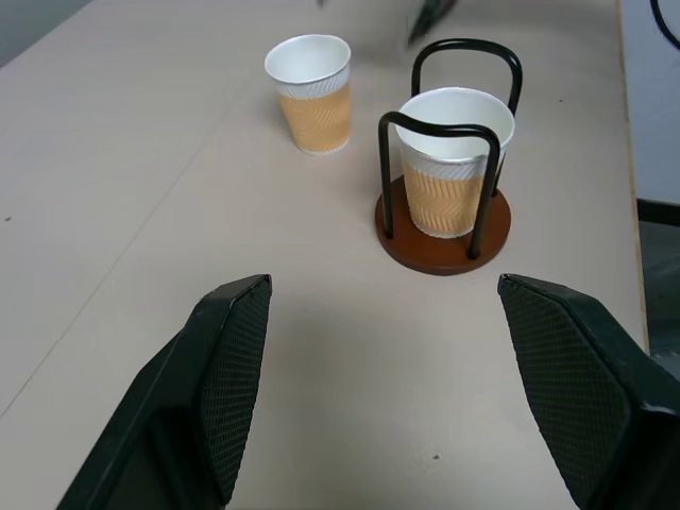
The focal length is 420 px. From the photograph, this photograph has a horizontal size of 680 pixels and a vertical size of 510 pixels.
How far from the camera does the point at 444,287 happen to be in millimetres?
306

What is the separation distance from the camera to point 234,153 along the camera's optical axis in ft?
1.361

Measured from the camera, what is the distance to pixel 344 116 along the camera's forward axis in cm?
37.3

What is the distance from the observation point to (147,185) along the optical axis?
0.406m

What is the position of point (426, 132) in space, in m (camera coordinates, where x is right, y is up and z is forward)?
(0.047, 0.068, 0.229)

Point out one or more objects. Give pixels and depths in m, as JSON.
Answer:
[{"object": "holder", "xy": [443, 227], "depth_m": 0.308}]

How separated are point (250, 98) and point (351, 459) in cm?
37.6

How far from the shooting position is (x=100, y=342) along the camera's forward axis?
31.9cm

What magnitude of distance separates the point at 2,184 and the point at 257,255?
1.033 feet

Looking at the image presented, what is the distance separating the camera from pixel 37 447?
0.922 feet

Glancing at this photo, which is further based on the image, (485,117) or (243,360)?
(485,117)

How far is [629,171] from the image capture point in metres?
0.343

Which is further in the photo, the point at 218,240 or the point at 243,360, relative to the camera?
the point at 218,240

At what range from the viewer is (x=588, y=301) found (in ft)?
0.250

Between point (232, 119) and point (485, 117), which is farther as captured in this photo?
point (232, 119)

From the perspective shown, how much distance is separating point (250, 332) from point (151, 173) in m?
0.383

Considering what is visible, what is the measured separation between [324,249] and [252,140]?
0.157 metres

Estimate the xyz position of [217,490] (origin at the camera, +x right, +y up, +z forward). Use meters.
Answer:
(-0.020, -0.038, 0.068)
